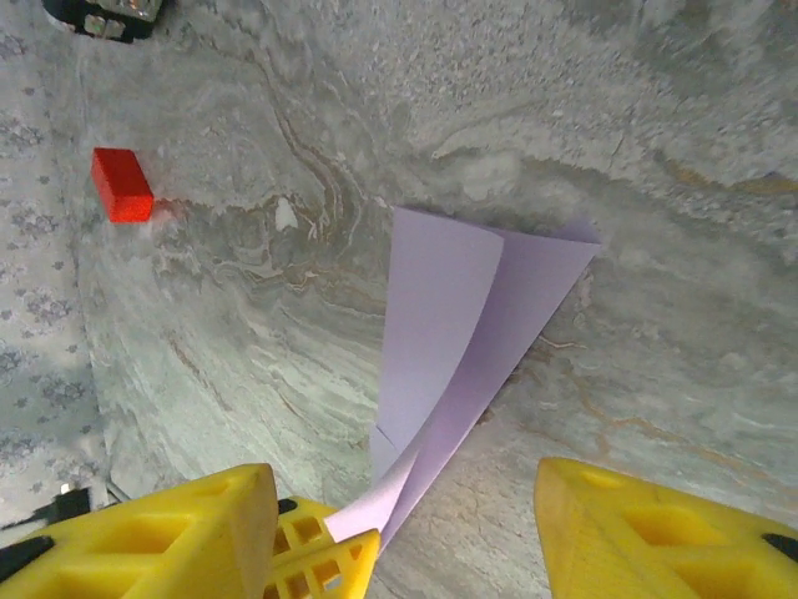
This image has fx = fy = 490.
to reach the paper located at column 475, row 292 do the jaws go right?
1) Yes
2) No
1
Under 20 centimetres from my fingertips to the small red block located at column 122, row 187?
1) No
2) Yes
1
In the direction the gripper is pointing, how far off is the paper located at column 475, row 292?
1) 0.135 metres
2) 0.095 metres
2
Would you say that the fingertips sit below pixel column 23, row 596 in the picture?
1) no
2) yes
1
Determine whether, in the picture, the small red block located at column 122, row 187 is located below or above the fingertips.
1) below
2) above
2
